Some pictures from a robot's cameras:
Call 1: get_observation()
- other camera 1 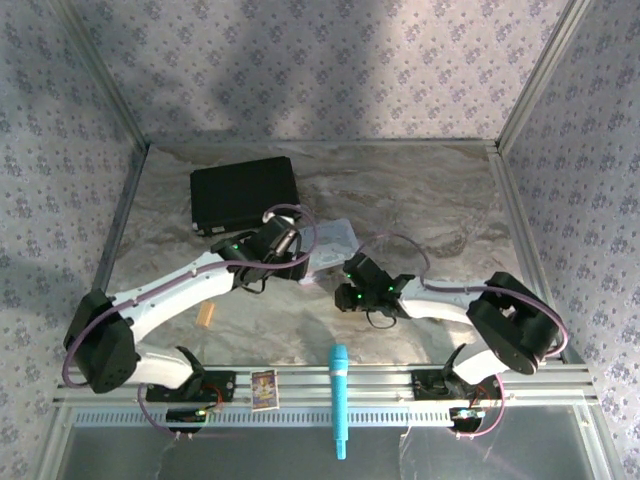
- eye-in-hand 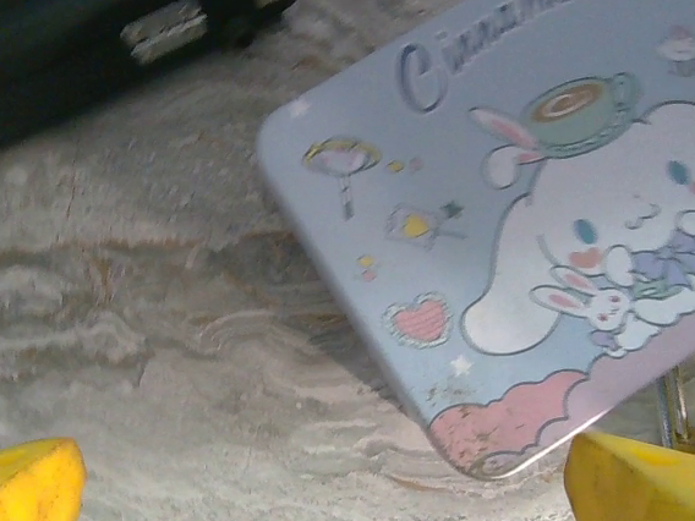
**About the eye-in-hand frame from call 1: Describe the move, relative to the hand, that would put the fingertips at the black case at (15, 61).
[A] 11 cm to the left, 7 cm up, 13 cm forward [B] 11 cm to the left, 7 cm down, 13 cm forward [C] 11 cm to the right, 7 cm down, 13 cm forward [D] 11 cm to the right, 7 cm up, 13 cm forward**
[A]

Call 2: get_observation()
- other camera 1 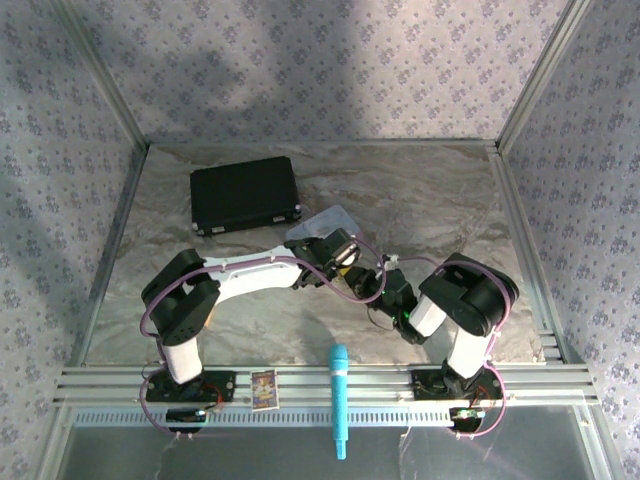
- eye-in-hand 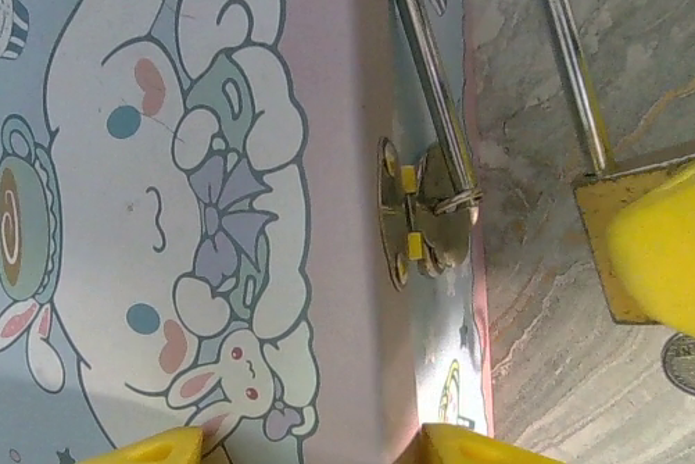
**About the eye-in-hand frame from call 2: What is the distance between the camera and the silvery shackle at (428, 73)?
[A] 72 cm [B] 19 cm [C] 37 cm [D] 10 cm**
[D]

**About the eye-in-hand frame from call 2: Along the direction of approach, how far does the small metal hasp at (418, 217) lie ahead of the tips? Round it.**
2 cm.

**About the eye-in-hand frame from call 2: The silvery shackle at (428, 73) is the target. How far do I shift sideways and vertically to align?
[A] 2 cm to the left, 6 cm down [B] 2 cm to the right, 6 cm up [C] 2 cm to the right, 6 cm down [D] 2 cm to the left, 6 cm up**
[B]

